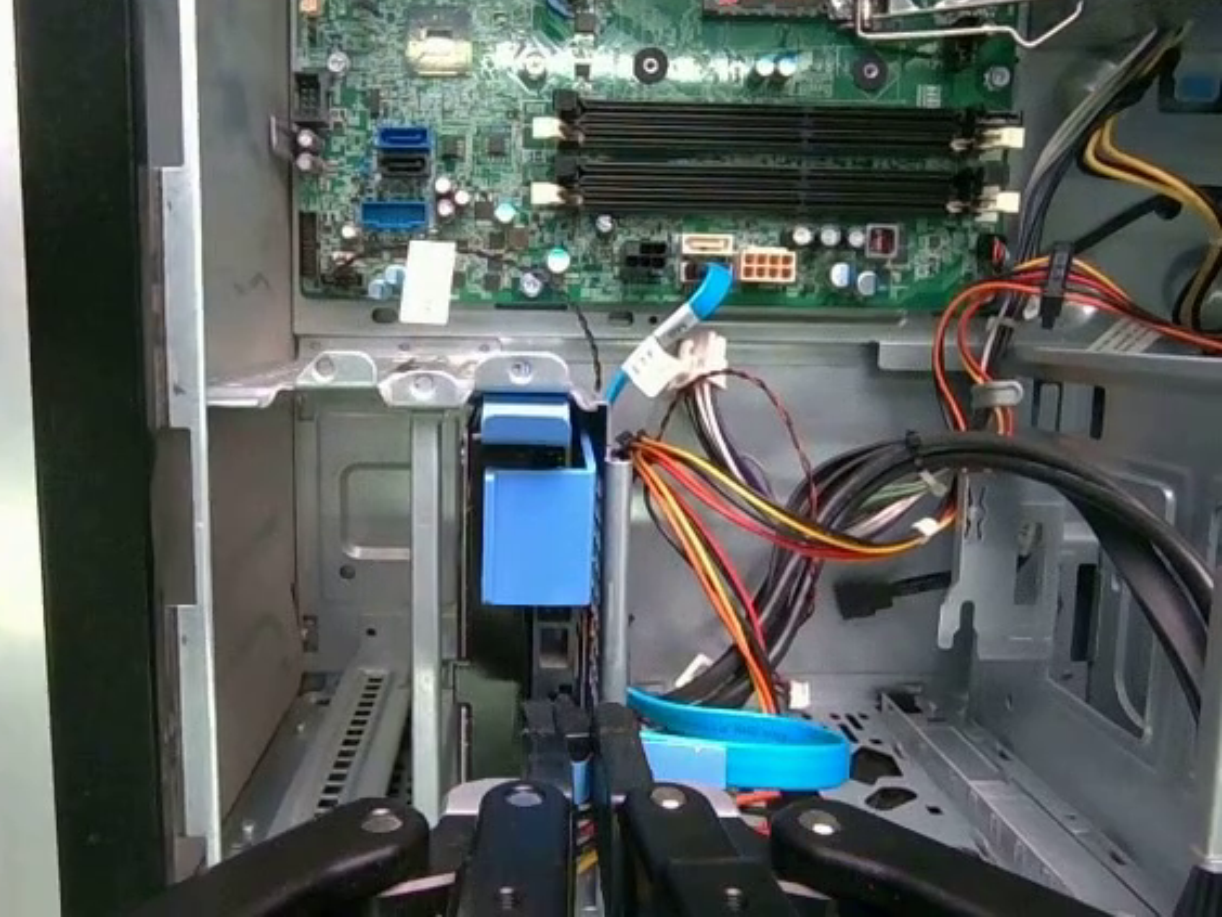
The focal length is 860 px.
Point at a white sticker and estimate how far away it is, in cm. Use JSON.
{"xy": [425, 304], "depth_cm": 23.5}
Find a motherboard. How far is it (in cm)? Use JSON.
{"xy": [603, 83], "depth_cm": 28.9}
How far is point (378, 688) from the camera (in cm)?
29.8
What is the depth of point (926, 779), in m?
0.275
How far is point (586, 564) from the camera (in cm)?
16.3
